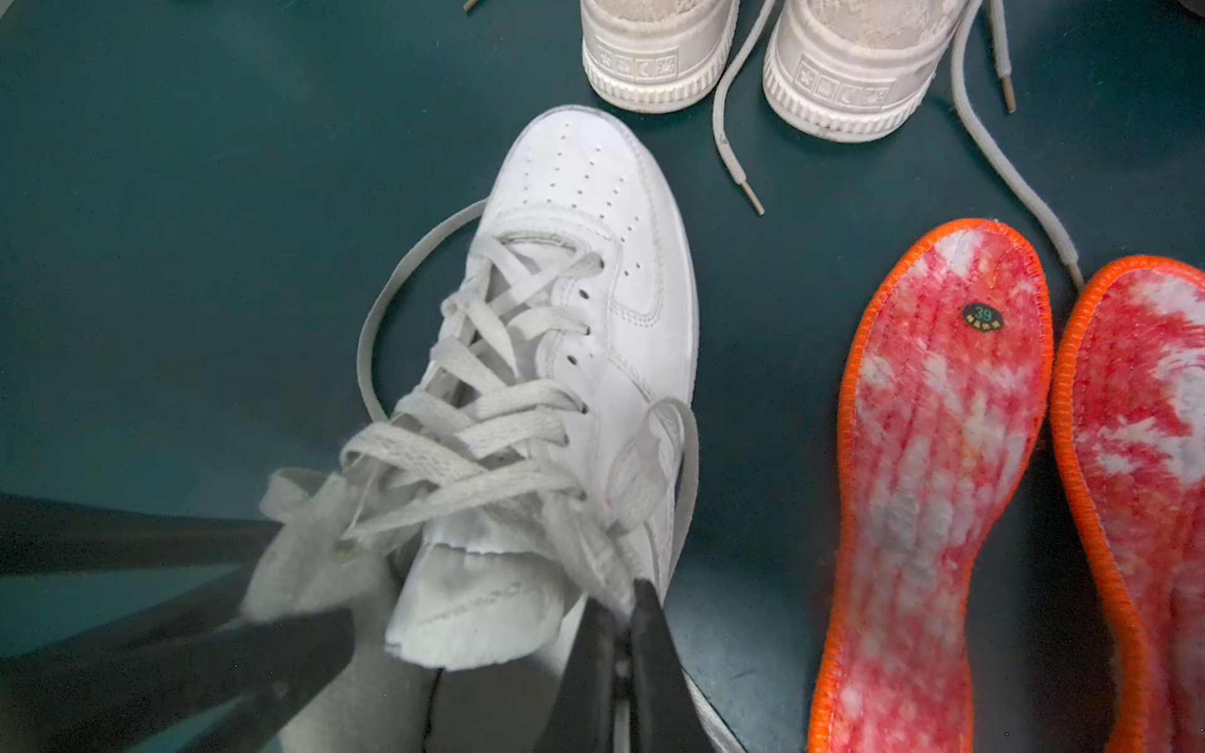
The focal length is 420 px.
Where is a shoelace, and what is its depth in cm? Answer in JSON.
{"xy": [985, 142], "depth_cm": 20.7}
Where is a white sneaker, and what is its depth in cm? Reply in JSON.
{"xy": [654, 45], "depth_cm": 20.3}
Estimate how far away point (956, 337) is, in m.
0.18
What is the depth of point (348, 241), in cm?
24.5
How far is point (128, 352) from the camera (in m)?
0.25
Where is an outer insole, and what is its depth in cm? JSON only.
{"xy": [947, 372], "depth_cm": 18.0}
